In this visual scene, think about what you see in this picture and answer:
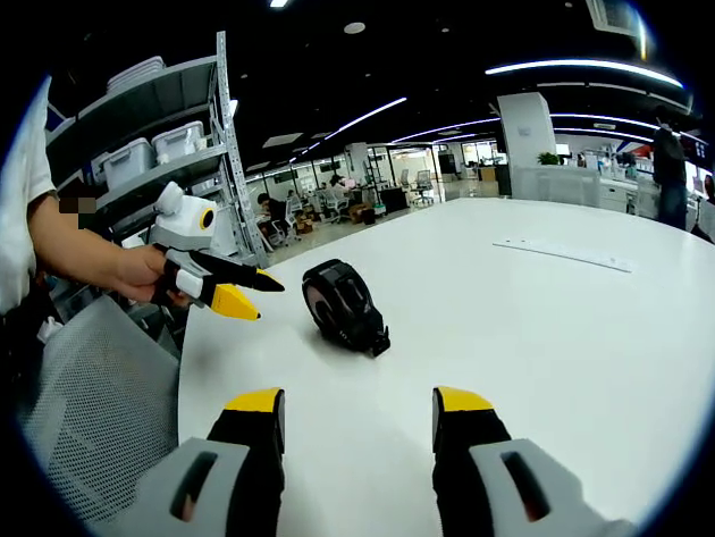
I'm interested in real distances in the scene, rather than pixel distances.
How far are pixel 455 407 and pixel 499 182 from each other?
5.724 m

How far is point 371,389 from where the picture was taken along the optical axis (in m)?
0.186

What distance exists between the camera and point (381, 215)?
4537 mm

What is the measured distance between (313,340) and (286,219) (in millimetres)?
4425

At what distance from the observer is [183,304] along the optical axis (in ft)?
0.844

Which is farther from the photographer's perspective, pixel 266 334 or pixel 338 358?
pixel 266 334

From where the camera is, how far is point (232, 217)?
1.117 m

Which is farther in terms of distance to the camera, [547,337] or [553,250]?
[553,250]

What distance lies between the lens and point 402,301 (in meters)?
0.311

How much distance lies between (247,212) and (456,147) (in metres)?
5.571

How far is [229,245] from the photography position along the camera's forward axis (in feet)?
3.742

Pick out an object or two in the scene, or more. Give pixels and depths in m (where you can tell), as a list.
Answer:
- mesh chair (85, 394)
- tape measure (343, 299): 0.223 m

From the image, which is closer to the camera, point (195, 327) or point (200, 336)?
point (200, 336)

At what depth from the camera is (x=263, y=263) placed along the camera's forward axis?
104.9 cm

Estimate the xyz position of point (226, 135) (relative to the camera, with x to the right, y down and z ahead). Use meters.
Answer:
(-0.581, -0.595, 0.832)

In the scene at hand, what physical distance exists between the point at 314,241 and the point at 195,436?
155.19 inches

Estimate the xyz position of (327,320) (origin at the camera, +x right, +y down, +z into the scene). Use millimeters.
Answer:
(-31, 54, 246)

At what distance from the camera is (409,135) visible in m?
5.010
